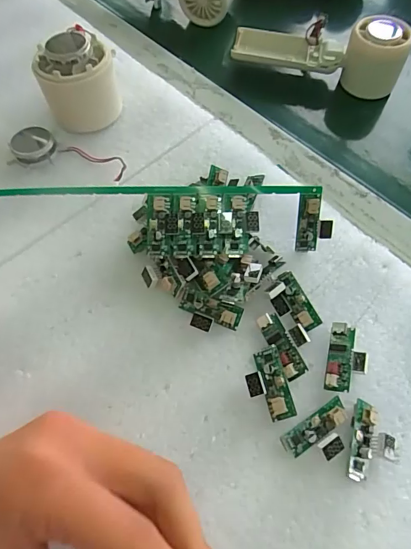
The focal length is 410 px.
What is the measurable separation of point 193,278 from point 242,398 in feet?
0.240

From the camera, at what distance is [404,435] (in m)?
0.227

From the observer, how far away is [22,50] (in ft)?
1.178

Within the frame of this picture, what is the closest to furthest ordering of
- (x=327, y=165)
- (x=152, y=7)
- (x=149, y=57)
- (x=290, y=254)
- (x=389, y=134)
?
(x=290, y=254) → (x=327, y=165) → (x=149, y=57) → (x=152, y=7) → (x=389, y=134)

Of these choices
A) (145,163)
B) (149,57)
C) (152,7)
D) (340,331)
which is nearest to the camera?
(340,331)

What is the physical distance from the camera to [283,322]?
24.2cm

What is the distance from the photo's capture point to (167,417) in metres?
0.225

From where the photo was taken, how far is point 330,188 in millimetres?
334

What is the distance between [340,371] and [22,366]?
0.179 metres

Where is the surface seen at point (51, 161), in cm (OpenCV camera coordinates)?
(-11.3, -8.3, 30.0)

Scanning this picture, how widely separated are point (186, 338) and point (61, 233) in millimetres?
112

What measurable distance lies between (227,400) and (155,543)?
8.8 cm

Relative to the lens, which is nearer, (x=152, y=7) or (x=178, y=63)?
(x=178, y=63)

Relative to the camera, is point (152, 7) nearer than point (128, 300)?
No

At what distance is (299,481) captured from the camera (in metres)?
0.214

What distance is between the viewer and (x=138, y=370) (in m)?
0.235

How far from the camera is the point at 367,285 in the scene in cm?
26.2

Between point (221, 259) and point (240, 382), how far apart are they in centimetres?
7.3

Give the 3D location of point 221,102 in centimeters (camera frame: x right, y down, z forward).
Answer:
(1.5, -16.2, 37.7)

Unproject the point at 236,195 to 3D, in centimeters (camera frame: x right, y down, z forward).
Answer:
(1.9, -4.8, 24.6)

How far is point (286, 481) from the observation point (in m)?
0.214

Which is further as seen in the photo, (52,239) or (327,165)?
(327,165)
